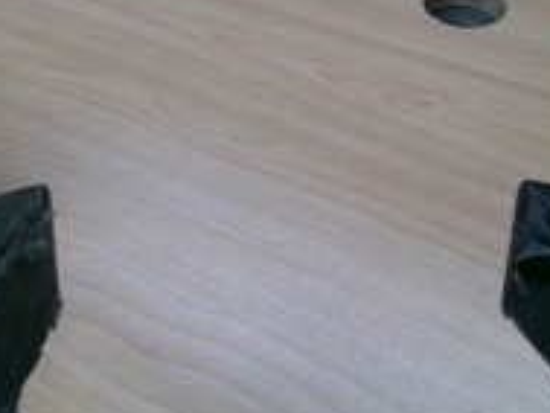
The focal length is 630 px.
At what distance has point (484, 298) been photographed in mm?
269

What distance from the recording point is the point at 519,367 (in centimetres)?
24.9

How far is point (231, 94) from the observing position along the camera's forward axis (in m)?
0.351

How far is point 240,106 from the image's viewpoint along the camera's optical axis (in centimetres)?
34.5

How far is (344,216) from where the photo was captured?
0.972ft

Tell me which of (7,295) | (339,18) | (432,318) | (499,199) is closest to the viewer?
(7,295)

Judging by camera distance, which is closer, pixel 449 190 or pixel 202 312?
pixel 202 312

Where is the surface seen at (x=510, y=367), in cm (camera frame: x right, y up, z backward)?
(8.8, -6.1, -24.9)

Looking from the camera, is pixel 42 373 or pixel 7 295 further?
pixel 42 373

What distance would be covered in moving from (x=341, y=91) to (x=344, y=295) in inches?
5.08

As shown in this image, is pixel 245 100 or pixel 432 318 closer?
pixel 432 318

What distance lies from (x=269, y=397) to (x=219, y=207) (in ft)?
0.311

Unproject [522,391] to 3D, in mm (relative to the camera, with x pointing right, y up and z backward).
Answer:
(91, -68, -244)

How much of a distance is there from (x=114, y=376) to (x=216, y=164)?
0.118 m

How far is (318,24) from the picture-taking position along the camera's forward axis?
39.0 cm

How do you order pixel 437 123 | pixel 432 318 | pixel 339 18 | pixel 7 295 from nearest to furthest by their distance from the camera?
pixel 7 295 < pixel 432 318 < pixel 437 123 < pixel 339 18

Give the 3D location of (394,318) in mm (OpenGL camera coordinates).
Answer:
(48, -45, -263)

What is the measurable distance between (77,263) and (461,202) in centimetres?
17.9

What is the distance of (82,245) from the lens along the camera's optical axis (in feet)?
0.946

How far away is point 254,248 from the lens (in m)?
0.286

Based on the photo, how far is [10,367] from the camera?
79mm

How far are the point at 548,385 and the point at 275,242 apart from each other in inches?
4.74

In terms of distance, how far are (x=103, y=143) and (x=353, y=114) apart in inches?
5.27
